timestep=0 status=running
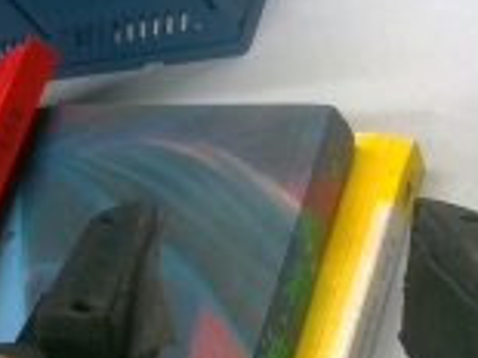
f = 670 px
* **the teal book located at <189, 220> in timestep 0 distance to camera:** 6.8 inches
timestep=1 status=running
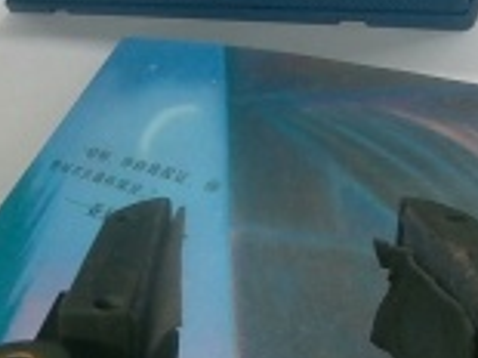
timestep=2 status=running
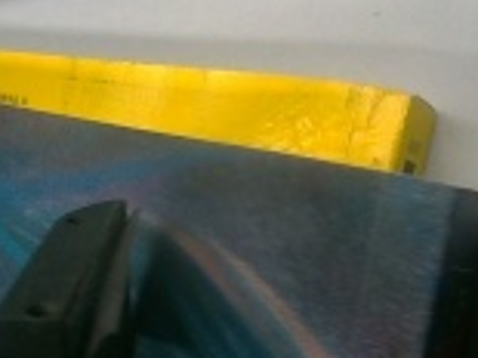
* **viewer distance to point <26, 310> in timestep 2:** 2.7 inches
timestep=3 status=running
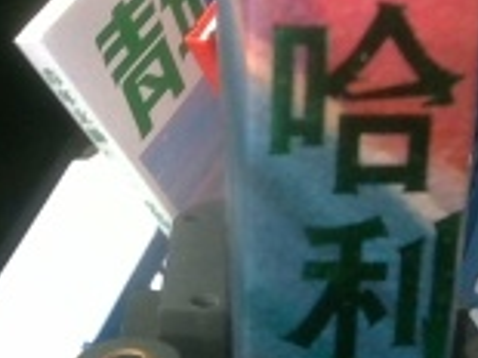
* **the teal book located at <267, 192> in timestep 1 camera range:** 6.9 inches
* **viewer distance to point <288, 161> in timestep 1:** 7.0 inches
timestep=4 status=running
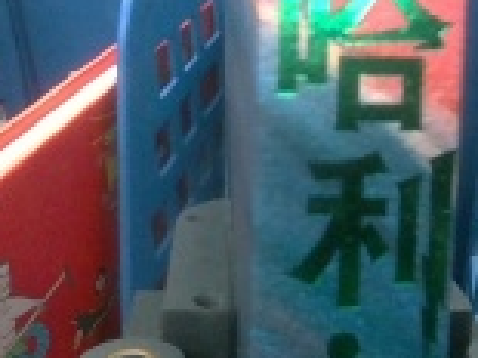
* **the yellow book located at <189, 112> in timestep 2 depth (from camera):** 5.0 inches
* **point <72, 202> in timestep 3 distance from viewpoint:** 25.9 inches
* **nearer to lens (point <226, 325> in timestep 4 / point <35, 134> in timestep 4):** Point <226, 325> in timestep 4
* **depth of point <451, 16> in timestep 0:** 8.5 inches
